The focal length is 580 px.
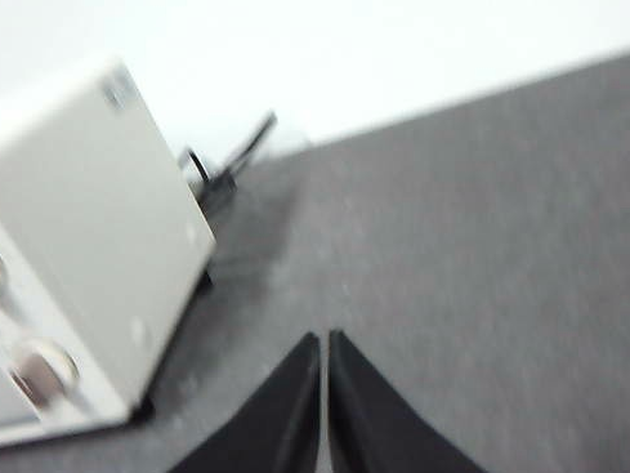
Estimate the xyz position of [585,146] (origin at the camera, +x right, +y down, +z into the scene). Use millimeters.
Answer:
(241, -81, 515)

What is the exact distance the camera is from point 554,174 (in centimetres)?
49.4

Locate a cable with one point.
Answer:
(251, 144)

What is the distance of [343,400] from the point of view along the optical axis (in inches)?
3.75

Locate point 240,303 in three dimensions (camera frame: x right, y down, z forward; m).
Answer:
(-0.062, 0.056, 0.489)

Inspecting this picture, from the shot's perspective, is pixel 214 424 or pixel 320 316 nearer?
pixel 214 424

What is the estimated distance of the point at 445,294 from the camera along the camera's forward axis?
0.406m

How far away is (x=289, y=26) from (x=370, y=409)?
63.4 centimetres

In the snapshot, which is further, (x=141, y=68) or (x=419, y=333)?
(x=141, y=68)

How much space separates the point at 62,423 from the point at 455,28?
553mm

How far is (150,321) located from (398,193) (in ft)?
0.885

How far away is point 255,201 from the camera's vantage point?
66.8cm

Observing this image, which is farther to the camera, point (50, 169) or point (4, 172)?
point (50, 169)

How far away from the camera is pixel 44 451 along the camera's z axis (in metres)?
0.411

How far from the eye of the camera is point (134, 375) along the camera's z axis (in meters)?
0.373

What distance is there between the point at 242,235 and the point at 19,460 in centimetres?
27.7

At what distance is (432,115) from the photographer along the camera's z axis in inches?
27.54

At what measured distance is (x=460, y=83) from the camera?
26.99 inches
